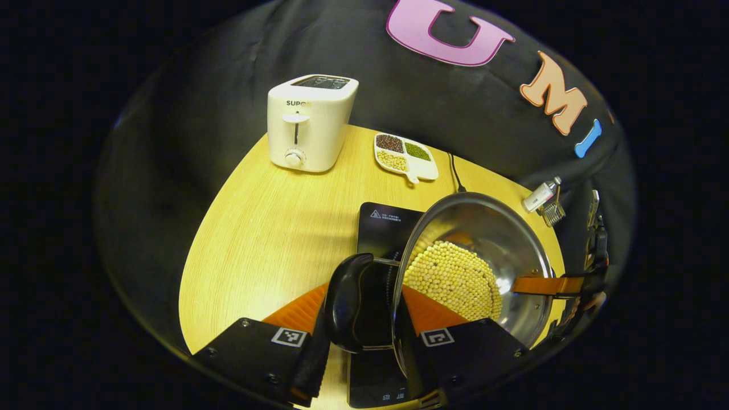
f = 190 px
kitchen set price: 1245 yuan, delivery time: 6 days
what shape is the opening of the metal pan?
the opening of the pan is round.

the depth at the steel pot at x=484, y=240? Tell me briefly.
22 cm, roughly.

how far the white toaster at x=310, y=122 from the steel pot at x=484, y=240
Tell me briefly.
roughly 31 cm

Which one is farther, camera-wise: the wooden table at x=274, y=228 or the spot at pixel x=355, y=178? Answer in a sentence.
The spot at pixel x=355, y=178 is deeper.

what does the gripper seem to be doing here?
handling a pan by its handle

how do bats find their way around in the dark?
most bats use echolocation, making sounds and listening for the echoes.

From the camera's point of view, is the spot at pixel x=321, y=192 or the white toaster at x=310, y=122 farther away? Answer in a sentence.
The spot at pixel x=321, y=192 is the farther one.

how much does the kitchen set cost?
1245 yuan

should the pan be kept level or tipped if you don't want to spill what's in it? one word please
level

